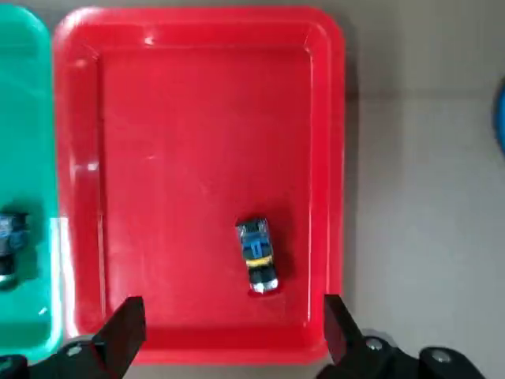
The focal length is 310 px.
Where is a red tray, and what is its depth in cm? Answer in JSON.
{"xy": [209, 181], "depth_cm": 30.8}
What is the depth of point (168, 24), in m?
0.271
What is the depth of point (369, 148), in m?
0.309
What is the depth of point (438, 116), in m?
0.307
